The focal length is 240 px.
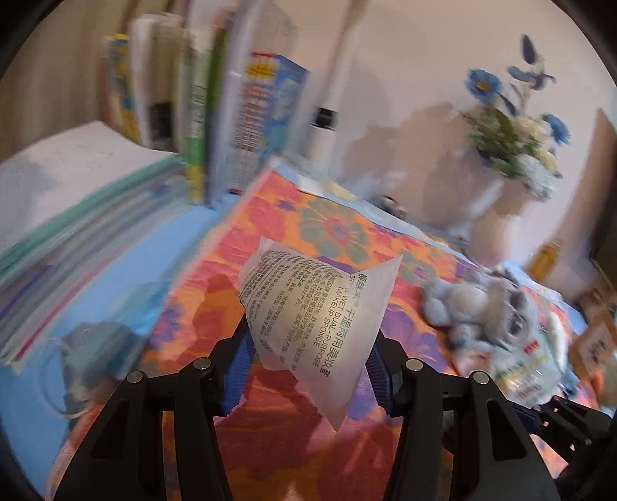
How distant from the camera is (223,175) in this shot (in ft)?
0.930

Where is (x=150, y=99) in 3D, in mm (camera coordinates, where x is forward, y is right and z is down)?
(202, -197, -201)

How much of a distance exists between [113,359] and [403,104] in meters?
0.487

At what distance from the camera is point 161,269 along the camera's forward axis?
0.186 metres

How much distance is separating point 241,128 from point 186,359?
27.0 centimetres

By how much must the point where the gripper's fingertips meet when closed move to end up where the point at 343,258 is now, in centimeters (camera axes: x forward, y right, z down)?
(12.1, 4.0, -3.4)

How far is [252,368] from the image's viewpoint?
135 mm

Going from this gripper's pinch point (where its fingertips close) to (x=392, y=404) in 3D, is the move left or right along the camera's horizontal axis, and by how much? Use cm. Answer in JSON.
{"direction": "right", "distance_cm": 2.8}

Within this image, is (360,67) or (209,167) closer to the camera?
(209,167)

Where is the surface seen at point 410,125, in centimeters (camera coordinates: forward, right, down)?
(34.1, 18.4, -23.2)

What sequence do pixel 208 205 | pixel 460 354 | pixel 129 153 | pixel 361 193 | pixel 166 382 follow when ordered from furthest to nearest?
pixel 361 193, pixel 208 205, pixel 129 153, pixel 460 354, pixel 166 382

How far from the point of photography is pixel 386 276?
0.101 m

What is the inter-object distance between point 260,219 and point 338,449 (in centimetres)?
22.2

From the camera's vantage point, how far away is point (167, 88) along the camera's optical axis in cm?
19.3

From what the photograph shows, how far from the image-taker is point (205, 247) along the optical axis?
0.665 feet

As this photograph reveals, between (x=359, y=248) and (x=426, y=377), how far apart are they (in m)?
0.213

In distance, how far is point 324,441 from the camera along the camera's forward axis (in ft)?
0.349

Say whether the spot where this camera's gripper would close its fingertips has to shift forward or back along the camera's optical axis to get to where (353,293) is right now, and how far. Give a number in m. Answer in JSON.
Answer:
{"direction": "back", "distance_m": 0.036}

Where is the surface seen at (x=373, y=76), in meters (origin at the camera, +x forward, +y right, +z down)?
(0.306, 0.115, -0.309)

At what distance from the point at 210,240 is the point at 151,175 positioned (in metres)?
0.098

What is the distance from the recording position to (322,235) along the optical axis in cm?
26.7

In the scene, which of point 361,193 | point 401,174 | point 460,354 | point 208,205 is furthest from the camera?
point 361,193

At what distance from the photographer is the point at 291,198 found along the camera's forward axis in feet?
0.959

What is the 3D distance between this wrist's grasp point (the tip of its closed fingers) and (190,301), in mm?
90

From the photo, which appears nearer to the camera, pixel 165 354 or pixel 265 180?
pixel 165 354

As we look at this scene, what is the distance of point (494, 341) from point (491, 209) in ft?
0.861

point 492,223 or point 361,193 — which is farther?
point 361,193
